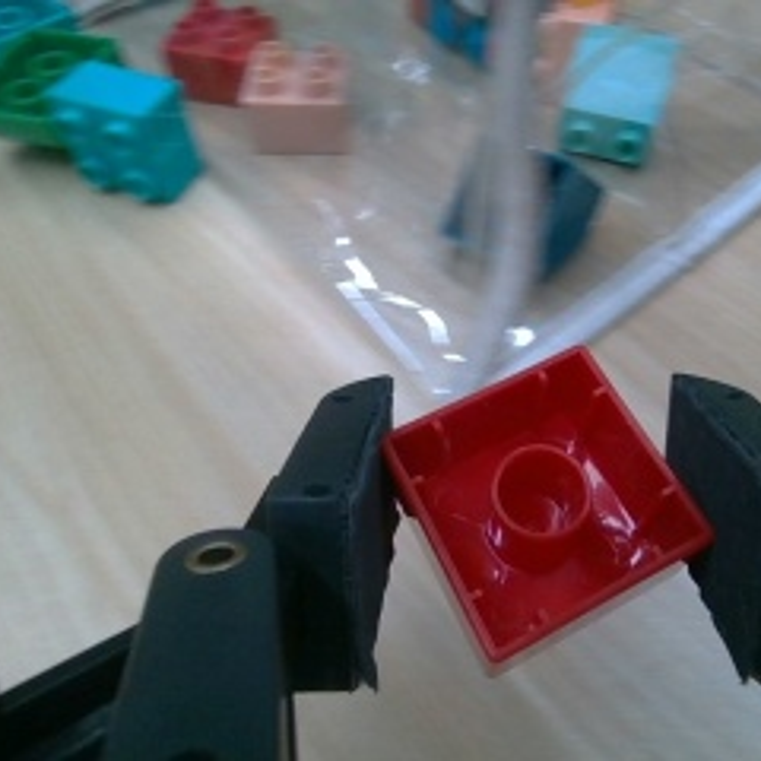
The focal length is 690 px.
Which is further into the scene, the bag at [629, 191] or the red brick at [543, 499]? bag
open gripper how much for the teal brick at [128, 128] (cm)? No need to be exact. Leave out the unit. 3
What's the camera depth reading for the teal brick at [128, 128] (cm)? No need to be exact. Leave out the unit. 19
